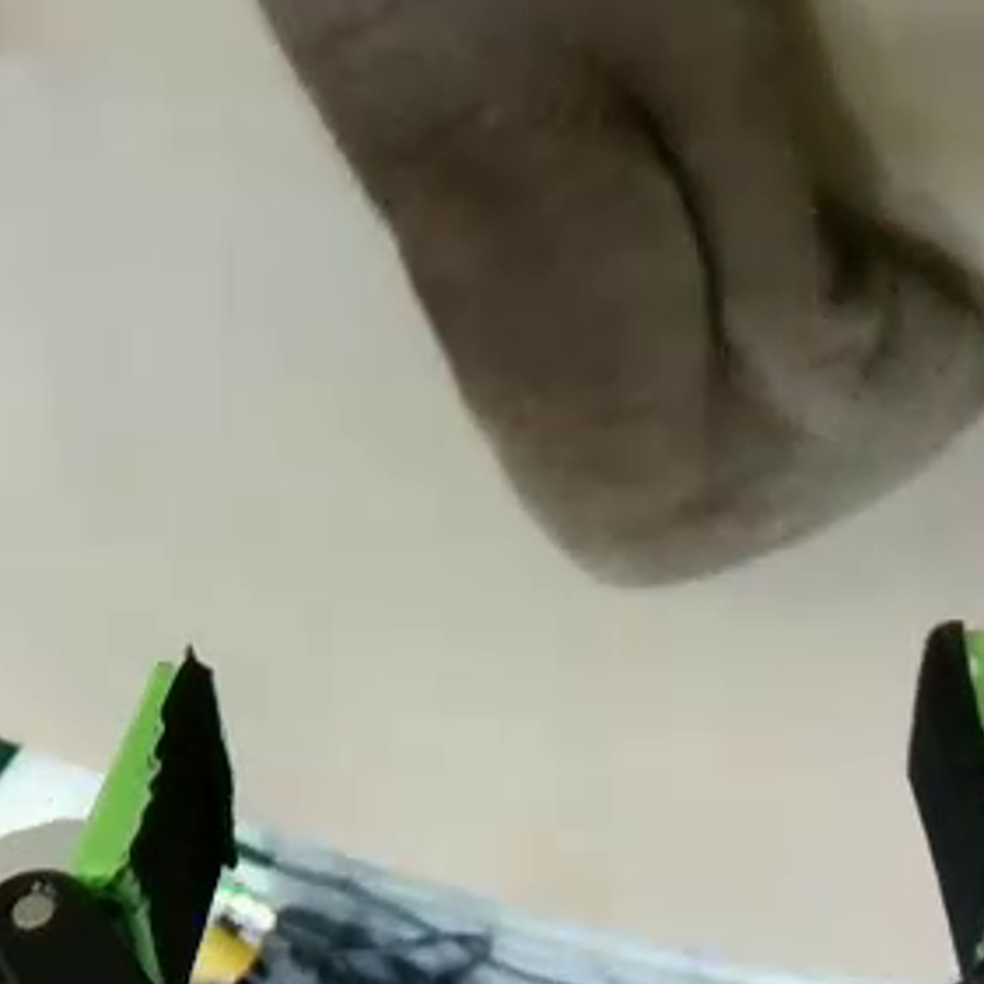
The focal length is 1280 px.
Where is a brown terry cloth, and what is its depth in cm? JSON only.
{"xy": [537, 15], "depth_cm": 21.8}
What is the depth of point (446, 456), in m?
0.328
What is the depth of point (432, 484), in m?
0.336
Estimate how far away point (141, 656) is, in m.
0.471
